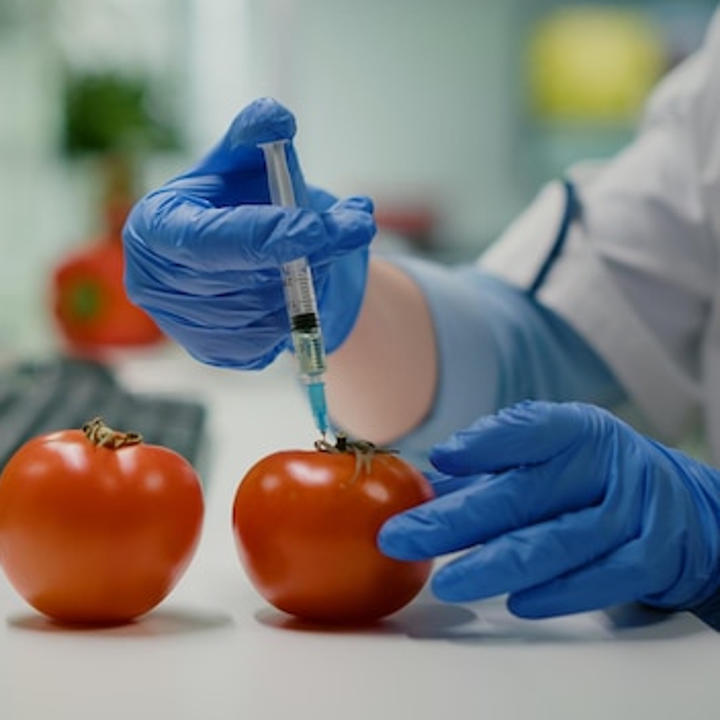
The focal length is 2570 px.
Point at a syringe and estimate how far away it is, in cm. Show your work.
Position in the image: (299, 283)
Endpoints: (277, 140), (326, 440)
Apparent span = √((326 - 277)² + (440 - 140)²) = 304 px
Actual span ≈ 11.5 cm
Distance from the camera = focal length · actual span / apparent span = 2570 · 11.5 / 304 = 97.2 cm
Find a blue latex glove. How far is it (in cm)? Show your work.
Position in the image: (242, 252)
Endpoints: (125, 275), (375, 226)
Apparent span = √((375 - 125)² + (275 - 226)²) = 255 px
Actual span ≈ 10.0 cm
Distance from the camera = focal length · actual span / apparent span = 2570 · 10.0 / 255 = 100.8 cm
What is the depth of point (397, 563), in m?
0.931
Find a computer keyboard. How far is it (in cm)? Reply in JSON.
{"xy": [29, 416], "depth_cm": 129.9}
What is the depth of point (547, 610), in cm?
93.0
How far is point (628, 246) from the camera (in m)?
1.304
